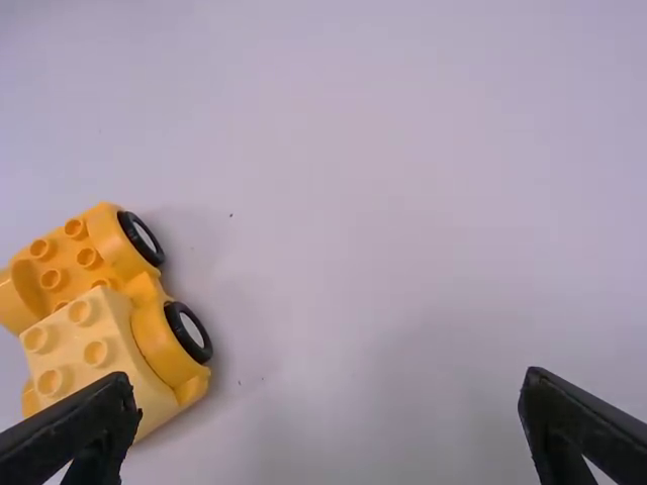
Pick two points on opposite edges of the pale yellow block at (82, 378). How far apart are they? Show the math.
Actual size ≈ 4.1 cm
Edges: (23, 406), (139, 353)
Size in pixels = √((139 - 23)² + (406 - 353)²) = 128 px
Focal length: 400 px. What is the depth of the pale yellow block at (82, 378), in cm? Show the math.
Depth = focal length · actual size / size in pixels = 400 · 4.1 / 128 = 12.8 cm
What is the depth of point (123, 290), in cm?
15.4
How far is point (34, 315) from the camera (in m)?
0.148
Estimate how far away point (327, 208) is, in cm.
18.1
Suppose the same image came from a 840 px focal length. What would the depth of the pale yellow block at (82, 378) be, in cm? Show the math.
Depth = focal length · actual size / size in pixels = 840 · 4.1 / 128 = 26.9 cm
